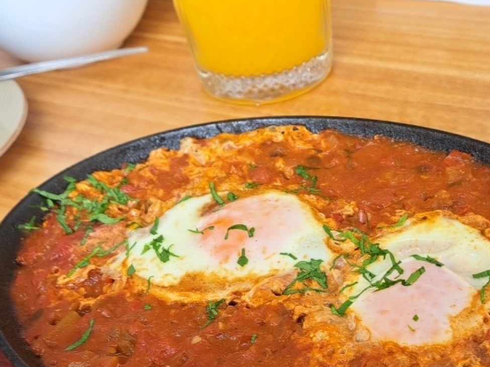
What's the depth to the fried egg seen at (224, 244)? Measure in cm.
approx. 39.7 cm
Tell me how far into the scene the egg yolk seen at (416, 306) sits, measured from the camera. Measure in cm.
approx. 36.0 cm
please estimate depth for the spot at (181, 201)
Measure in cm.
approx. 42.4 cm
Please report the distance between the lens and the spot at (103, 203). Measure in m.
approx. 0.433 m
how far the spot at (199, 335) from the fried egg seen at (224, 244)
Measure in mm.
approx. 41 mm
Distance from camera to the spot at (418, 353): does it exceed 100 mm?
yes
